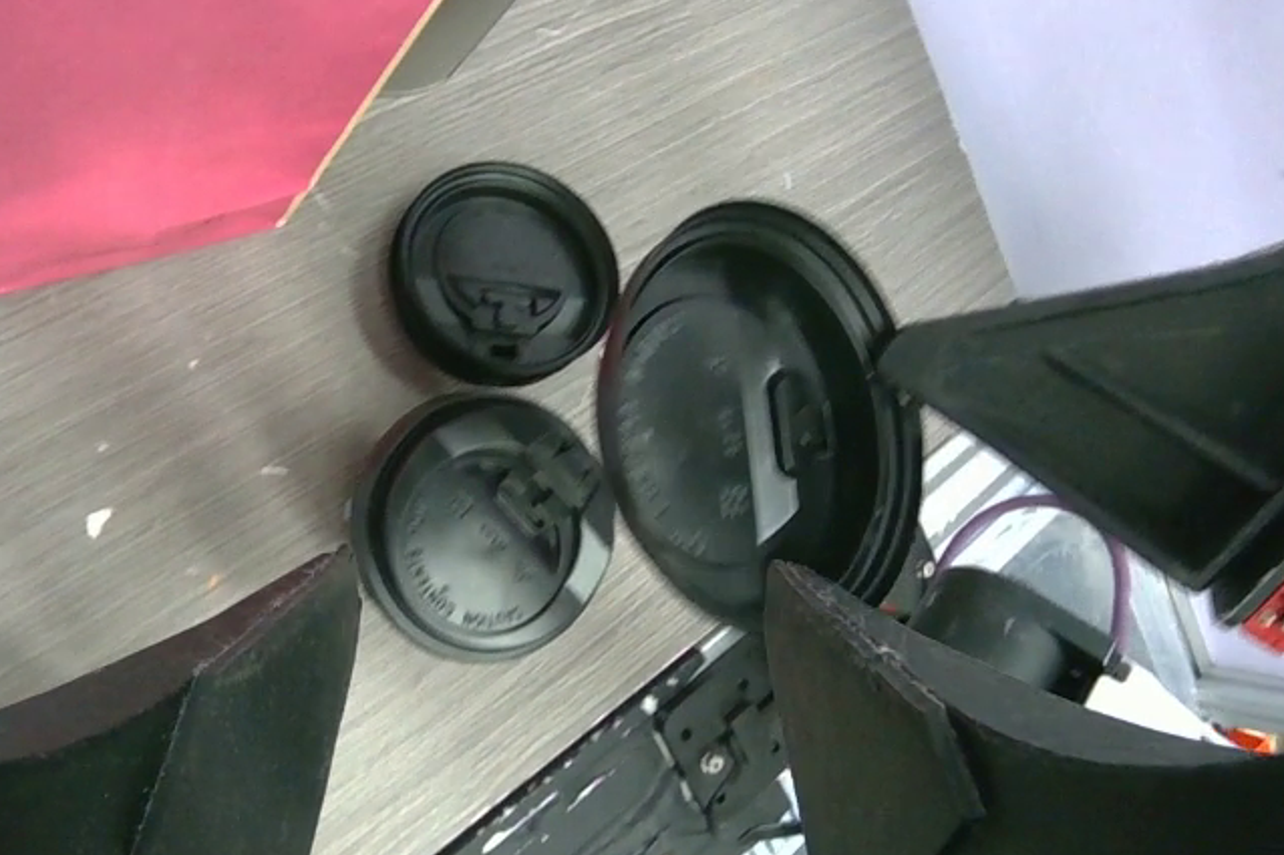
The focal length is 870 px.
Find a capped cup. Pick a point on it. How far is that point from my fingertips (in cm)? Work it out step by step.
Where the fingertips would meet: at (558, 580), depth: about 14.9 cm
Capped cup: at (484, 528), depth: about 27.7 cm
Forward = object depth - fingertip depth = 27.7 - 14.9 = 12.8 cm
Right of the fingertips: about -2.6 cm
Down from the fingertips: about -0.1 cm
Total distance = sqrt(forward^2 + right^2 + down^2) = sqrt(12.8^2 + (-2.6)^2 + (-0.1)^2) = 13.1 cm
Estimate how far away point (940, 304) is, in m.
0.521
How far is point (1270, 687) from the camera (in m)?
0.597
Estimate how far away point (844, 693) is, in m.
0.108
